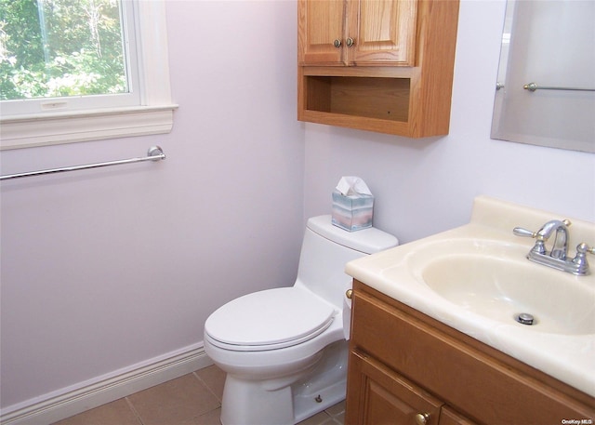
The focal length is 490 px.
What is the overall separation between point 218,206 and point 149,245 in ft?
1.02

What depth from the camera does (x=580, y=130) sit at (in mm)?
1221

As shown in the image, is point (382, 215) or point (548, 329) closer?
point (548, 329)

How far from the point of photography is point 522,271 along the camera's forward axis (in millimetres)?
1236

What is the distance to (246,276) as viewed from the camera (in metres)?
2.16

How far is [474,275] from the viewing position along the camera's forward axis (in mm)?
1306

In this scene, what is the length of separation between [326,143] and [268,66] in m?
0.39

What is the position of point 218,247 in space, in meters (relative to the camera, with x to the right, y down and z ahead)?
(-0.33, 0.15, 2.03)

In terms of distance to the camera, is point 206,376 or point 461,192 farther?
point 206,376

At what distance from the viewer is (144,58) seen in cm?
168

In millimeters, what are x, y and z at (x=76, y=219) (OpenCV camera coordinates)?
(-758, 26, 1670)

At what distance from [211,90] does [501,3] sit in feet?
3.39

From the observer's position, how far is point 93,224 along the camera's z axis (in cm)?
171

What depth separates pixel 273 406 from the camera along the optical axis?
172cm

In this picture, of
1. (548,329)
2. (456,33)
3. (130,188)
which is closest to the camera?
(548,329)

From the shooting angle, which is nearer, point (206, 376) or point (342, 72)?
point (342, 72)

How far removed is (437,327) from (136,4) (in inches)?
55.3

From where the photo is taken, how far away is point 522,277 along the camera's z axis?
1236 mm

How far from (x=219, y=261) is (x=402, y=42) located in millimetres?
1144

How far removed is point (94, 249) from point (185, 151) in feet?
1.59

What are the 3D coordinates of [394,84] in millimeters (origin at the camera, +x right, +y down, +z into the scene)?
(330, -435, 1650)

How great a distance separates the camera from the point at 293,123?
2107mm

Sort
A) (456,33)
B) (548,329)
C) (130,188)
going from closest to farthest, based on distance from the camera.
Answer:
(548,329) → (456,33) → (130,188)
